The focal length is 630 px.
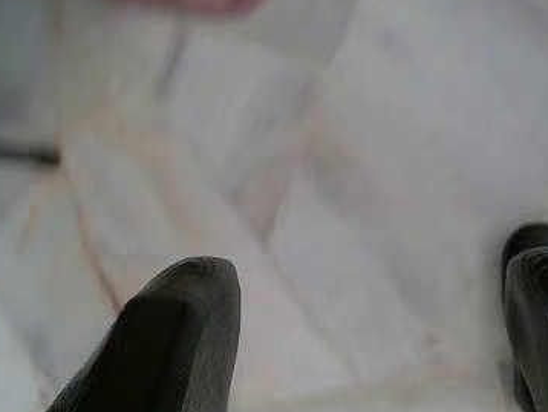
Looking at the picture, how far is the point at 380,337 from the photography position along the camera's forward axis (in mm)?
646

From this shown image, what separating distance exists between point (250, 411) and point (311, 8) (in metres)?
0.464

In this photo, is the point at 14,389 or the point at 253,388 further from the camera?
the point at 14,389

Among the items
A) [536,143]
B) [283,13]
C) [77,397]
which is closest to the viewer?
[77,397]

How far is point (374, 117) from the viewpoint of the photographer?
68.0cm

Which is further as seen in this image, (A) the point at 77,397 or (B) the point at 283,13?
(B) the point at 283,13

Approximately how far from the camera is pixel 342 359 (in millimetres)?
656

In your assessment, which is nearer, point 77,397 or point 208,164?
point 77,397

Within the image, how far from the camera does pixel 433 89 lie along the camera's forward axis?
662 millimetres

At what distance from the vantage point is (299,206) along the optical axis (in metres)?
0.695

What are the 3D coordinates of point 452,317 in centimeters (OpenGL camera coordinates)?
(18.5, -11.5, -62.4)

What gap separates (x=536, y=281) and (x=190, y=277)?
0.049m

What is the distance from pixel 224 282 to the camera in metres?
0.091

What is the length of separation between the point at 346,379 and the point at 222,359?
592 millimetres

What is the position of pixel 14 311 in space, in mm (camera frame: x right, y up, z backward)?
(-338, -139, -845)

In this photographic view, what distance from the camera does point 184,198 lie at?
2.480 ft

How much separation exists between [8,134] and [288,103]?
0.411 meters

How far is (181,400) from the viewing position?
0.212 ft

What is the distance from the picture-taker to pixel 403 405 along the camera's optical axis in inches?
24.75

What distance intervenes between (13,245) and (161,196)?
0.235 m

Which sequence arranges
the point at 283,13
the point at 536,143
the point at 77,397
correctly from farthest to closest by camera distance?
1. the point at 283,13
2. the point at 536,143
3. the point at 77,397

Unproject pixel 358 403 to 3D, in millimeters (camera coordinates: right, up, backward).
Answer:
(91, -208, -644)

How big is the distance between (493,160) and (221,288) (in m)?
0.596
